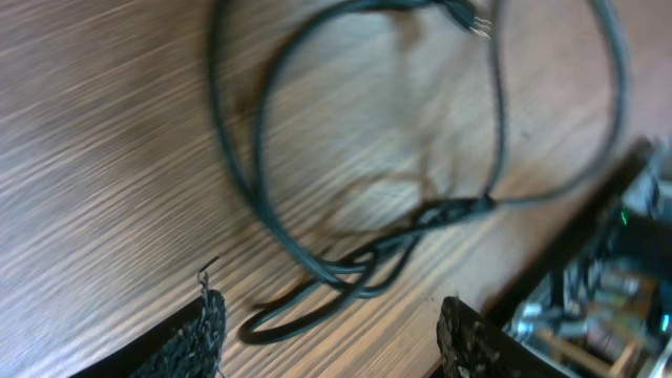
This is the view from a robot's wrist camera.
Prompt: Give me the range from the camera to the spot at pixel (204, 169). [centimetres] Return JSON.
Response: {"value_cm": 13.8}

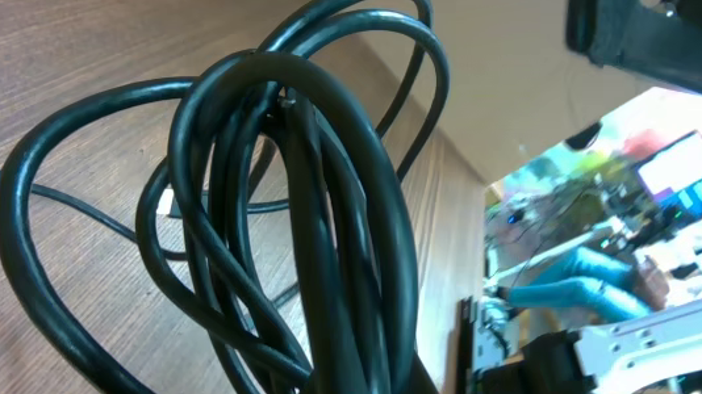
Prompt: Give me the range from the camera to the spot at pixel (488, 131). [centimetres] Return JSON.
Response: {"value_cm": 87.4}

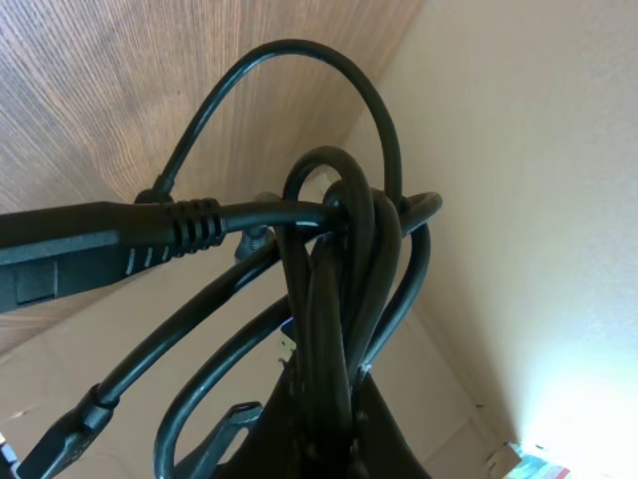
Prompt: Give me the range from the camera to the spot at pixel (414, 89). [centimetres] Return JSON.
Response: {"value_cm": 57.9}

